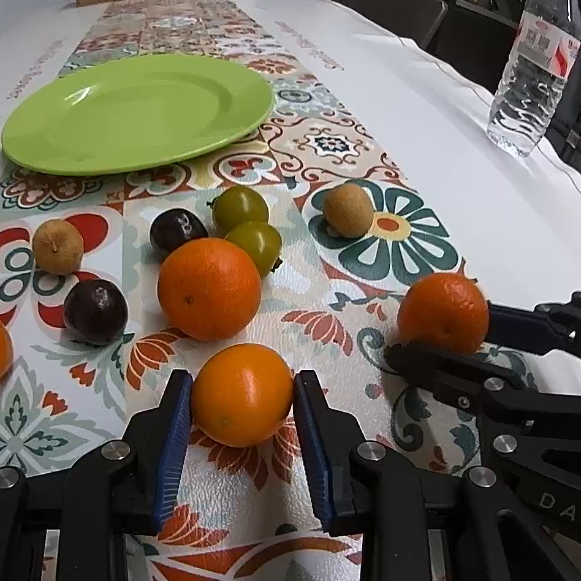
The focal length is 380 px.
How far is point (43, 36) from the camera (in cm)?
52.8
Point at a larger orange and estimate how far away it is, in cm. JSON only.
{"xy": [208, 281], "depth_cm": 13.4}
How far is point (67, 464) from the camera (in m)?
0.120
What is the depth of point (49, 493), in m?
0.064
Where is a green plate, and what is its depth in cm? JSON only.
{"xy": [132, 113], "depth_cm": 27.6}
